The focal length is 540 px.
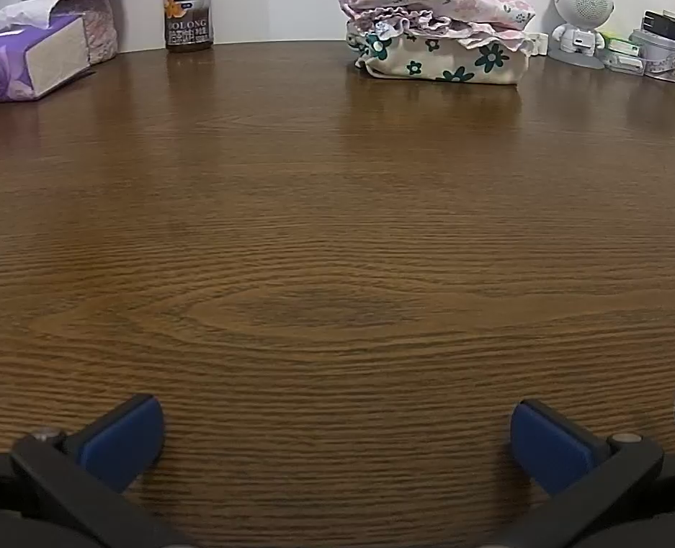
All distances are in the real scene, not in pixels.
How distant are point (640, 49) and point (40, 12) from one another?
78.5 cm

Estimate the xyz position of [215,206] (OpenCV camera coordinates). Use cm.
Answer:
(-6.4, -3.5, 27.4)

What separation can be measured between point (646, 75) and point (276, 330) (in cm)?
71.8

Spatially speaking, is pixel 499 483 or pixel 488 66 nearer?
pixel 499 483

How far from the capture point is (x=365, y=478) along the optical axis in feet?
0.473

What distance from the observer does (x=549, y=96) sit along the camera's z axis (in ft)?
1.595

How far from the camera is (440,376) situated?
0.177m

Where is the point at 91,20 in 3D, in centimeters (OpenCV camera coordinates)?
(-30.4, -31.4, 56.0)

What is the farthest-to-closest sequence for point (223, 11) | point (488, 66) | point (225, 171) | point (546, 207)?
point (223, 11)
point (488, 66)
point (225, 171)
point (546, 207)

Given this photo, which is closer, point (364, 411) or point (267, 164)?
point (364, 411)

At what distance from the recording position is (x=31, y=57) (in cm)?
44.3

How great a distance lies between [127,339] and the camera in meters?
0.189

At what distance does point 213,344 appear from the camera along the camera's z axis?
7.42 inches

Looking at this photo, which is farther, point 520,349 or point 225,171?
point 225,171

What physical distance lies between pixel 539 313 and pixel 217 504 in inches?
5.61

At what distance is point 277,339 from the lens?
0.629 feet

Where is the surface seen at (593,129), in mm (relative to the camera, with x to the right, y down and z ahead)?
(218, -123, 408)

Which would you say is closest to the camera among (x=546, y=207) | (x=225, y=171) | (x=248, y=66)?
(x=546, y=207)

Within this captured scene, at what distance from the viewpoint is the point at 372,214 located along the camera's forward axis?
0.269 m

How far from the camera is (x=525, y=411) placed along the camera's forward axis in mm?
135

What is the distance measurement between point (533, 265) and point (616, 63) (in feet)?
1.938

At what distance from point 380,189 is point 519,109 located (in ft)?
0.732

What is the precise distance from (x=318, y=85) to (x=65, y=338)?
0.357 meters
